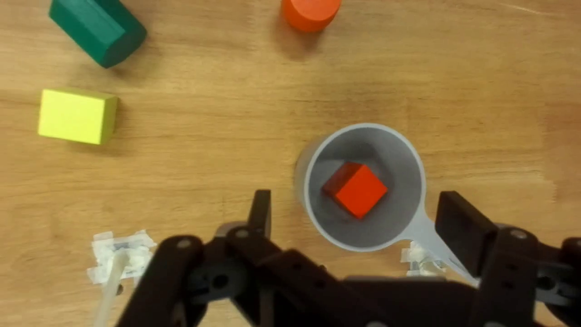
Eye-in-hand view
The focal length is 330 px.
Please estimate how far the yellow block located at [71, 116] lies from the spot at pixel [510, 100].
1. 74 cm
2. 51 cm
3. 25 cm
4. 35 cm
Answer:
4
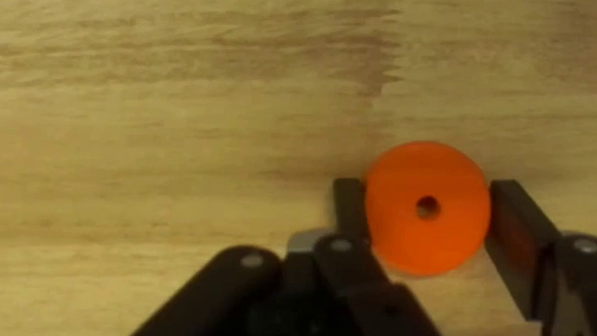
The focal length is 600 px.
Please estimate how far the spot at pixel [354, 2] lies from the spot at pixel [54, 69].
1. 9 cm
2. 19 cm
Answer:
1
